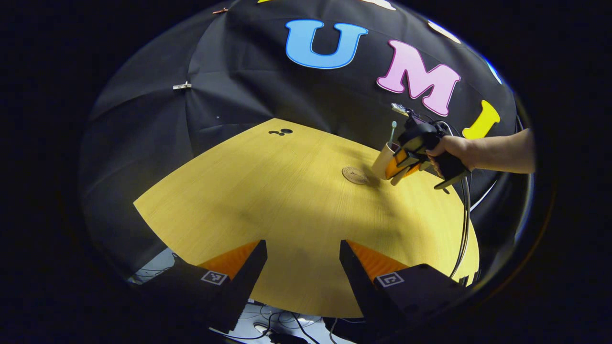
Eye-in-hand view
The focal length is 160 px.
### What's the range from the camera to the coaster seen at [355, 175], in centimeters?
47.9 centimeters.

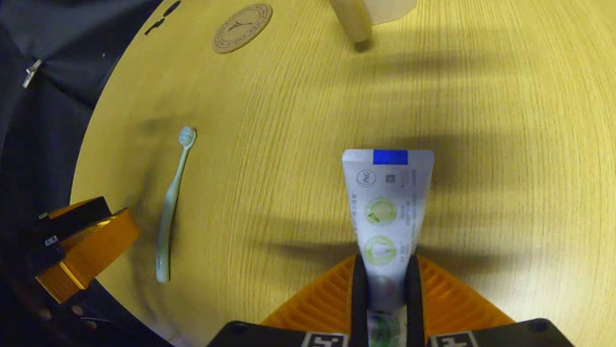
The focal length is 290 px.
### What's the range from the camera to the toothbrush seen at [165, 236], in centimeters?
25.7 centimeters.

